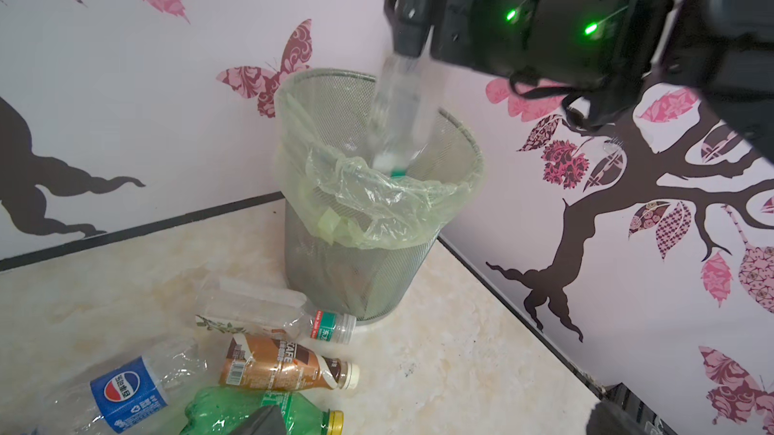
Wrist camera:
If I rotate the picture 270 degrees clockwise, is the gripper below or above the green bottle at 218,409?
above
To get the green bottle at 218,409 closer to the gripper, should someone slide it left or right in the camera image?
right
